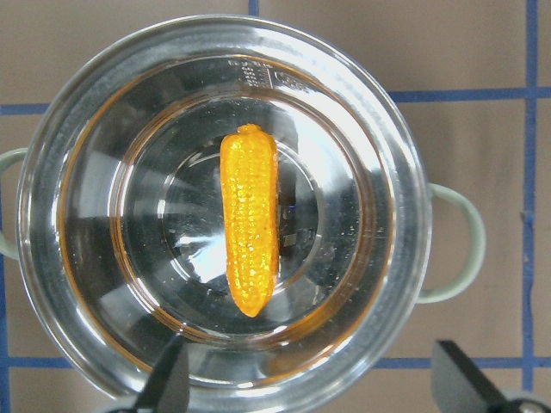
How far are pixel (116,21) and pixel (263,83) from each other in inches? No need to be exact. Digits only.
7
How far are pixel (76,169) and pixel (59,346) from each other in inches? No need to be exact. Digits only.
4
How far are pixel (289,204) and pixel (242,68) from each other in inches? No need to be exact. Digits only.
4
